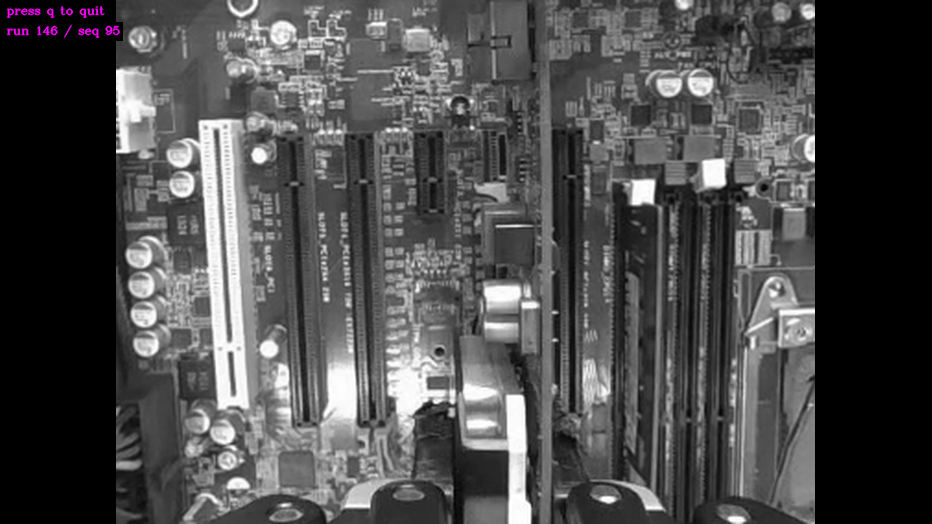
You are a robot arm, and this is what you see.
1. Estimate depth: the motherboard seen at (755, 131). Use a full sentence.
The distance from the camera to the motherboard seen at (755, 131) is 0.222 m.
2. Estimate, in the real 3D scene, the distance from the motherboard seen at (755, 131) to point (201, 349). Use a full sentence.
Measured point to point, the motherboard seen at (755, 131) and point (201, 349) are 0.185 m apart.
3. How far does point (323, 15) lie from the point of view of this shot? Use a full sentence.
Point (323, 15) lies at roughly 0.211 m from the camera.
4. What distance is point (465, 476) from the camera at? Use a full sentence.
In camera coordinates, point (465, 476) has a depth of 0.121 m.
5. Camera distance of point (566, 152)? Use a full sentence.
Relative to the camera, point (566, 152) sits at a depth of 0.212 m.
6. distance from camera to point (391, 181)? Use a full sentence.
Relative to the camera, point (391, 181) sits at a depth of 0.221 m.
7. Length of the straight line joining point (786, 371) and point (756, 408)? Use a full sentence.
Between point (786, 371) and point (756, 408), the distance is 0.015 m.
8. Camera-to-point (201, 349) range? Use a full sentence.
The distance between the camera and point (201, 349) comes out to 0.228 m.
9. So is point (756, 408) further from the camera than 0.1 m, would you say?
yep
